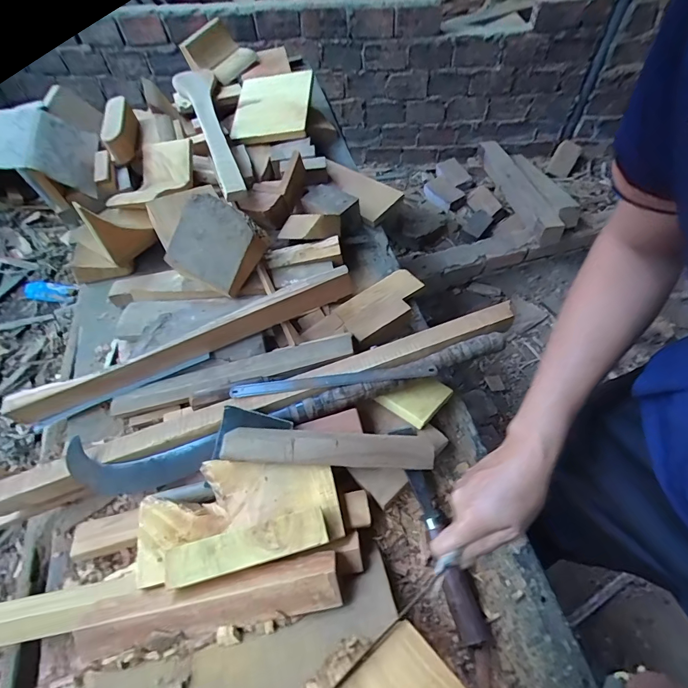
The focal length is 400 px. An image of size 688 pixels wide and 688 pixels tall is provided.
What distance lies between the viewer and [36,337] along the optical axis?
4.696 feet

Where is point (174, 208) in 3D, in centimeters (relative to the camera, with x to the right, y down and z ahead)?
(-31.0, -24.8, 73.2)

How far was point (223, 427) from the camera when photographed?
56.1 cm

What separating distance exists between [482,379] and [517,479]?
40.37 inches

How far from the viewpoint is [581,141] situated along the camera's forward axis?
195.9 centimetres

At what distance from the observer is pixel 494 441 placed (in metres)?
1.171

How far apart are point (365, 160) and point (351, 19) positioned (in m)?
0.568

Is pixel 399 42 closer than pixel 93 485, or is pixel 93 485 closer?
pixel 93 485

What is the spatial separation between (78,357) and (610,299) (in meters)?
0.846

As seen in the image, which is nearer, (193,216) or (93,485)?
(93,485)

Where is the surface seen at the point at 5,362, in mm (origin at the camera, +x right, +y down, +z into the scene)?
(-1158, 64, 1375)

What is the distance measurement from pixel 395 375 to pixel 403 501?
0.584 feet

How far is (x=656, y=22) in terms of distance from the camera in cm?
155.5

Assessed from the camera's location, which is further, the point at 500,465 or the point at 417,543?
the point at 417,543

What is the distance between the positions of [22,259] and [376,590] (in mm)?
1829

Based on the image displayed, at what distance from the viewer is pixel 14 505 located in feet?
1.755

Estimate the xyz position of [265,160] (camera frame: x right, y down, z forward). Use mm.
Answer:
(-199, -463, 1015)

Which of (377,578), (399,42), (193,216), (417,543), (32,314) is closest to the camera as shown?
(377,578)

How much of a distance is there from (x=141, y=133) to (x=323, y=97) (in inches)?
19.68

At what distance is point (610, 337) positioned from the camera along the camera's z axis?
35.1 cm

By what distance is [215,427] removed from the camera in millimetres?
568

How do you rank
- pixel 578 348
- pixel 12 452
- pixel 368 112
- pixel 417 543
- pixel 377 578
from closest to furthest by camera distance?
pixel 578 348, pixel 377 578, pixel 417 543, pixel 12 452, pixel 368 112

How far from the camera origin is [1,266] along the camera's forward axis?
5.104ft
